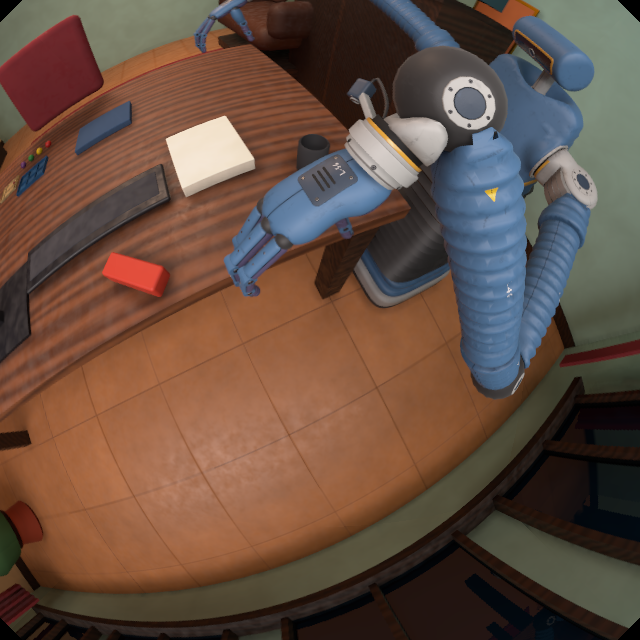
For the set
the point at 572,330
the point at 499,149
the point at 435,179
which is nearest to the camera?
the point at 499,149

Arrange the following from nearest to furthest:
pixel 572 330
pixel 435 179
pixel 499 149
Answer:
pixel 499 149 < pixel 435 179 < pixel 572 330

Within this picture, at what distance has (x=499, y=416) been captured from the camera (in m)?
1.346

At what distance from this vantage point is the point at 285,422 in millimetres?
1196

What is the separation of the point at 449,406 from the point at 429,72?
1532 mm

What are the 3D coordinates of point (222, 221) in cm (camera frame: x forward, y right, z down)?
(56.8, -23.2, -23.4)

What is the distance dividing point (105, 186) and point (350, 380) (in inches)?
51.58

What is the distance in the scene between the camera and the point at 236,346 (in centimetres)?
124.6

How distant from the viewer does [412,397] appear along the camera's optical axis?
1304 mm

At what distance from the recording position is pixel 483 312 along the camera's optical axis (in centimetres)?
23.9

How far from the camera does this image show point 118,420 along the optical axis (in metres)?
1.059

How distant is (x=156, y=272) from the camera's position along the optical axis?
0.470m

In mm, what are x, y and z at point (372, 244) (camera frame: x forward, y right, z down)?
(1158, 240, -346)

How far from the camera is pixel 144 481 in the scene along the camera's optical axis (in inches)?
39.54

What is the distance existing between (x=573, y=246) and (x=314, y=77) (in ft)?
7.644

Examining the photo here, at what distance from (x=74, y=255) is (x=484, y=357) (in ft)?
3.016

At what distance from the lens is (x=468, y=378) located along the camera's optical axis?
137.2cm

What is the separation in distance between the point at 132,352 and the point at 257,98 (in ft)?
4.359

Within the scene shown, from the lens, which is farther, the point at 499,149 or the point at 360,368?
the point at 360,368

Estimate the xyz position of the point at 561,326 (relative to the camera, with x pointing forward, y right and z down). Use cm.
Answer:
(154.0, 200.8, 5.4)

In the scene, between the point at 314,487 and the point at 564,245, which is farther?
the point at 314,487

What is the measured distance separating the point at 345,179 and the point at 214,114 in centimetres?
85.9

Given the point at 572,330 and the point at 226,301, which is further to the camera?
the point at 572,330
